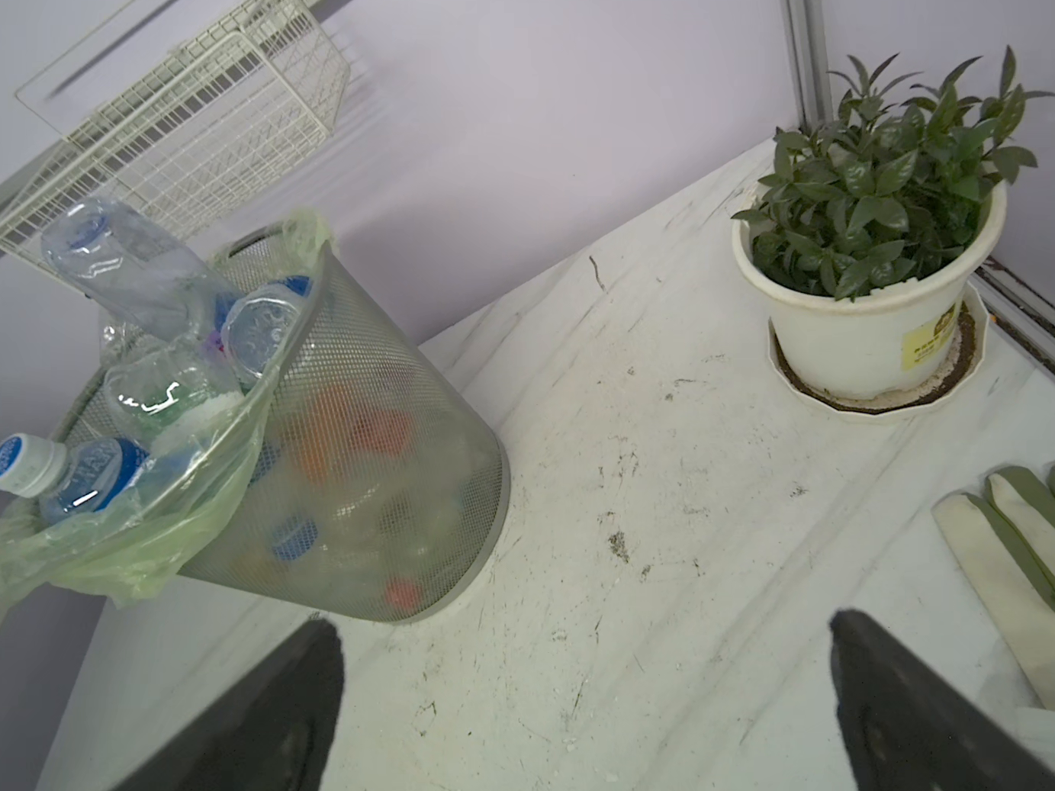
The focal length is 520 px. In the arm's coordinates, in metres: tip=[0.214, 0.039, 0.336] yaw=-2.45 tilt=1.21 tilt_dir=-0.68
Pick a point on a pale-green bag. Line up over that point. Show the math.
Pale-green bag: at (117, 537)
Going straight down, the gripper lands at: (818, 754)
Error right in the image ≈ -0.291 m
Error up in the image ≈ 0.081 m
Image right, in the arm's axes = (cos(yaw), sin(yaw)) = (cos(-2.45), sin(-2.45)) = (-0.770, -0.638)
Image up, in the arm's axes = (-sin(yaw), cos(yaw)) = (0.638, -0.770)
Move = error right × image right + error up × image up = -0.291 × (-0.770, -0.638) + 0.081 × (0.638, -0.770) = (0.276, 0.123) m
New position = tip + move = (0.214, 0.039) + (0.276, 0.123) = (0.490, 0.162) m
Length of the move = √(0.276² + 0.123²) = 0.302 m
Lined up already (within 0.02 m)? 0.302 ≥ 0.02, so no
